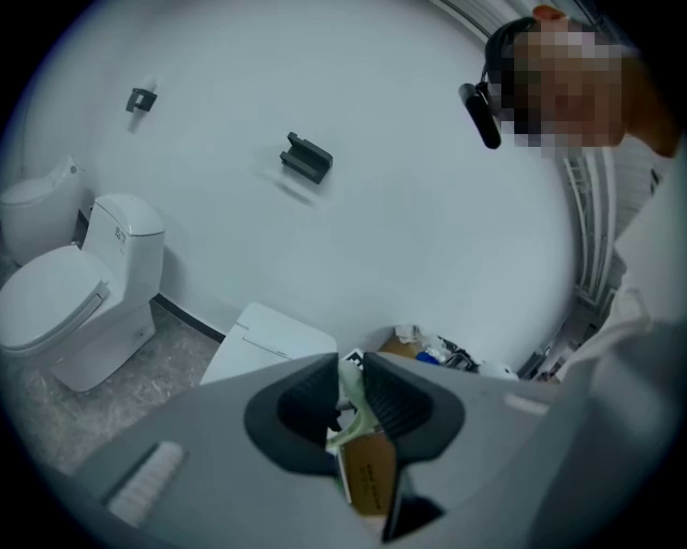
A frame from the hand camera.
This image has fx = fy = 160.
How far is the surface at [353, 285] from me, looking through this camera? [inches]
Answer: I'd say 28.6 in.
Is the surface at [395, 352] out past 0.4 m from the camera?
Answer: Yes.
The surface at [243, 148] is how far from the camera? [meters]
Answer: That's 0.476 m.
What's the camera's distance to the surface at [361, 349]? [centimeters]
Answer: I'd say 87.6 cm.
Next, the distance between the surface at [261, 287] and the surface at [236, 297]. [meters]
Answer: The distance is about 0.154 m.
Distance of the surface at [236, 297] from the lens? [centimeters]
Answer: I'd estimate 69.8 cm.
